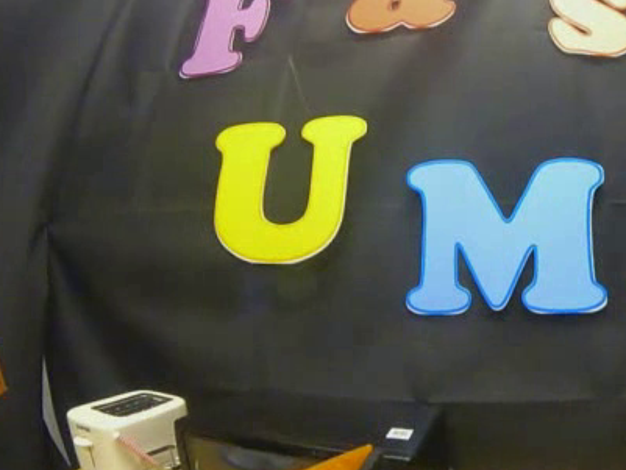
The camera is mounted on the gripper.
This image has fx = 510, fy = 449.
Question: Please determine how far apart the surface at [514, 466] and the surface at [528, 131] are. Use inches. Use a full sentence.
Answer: The surface at [514, 466] and the surface at [528, 131] are 26.2 inches apart.

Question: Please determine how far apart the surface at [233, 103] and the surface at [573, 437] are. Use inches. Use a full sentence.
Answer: The surface at [233, 103] and the surface at [573, 437] are 38.9 inches apart.

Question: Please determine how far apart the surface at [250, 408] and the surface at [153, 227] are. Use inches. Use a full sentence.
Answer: The surface at [250, 408] and the surface at [153, 227] are 20.5 inches apart.

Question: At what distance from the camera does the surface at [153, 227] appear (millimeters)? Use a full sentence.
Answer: The distance from the camera to the surface at [153, 227] is 1058 millimeters.

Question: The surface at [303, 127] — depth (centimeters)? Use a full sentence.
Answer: Relative to the camera, the surface at [303, 127] sits at a depth of 97.1 centimeters.

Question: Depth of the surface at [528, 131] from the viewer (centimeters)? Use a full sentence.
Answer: Along the camera's viewing axis, the surface at [528, 131] is 80.2 centimeters out.

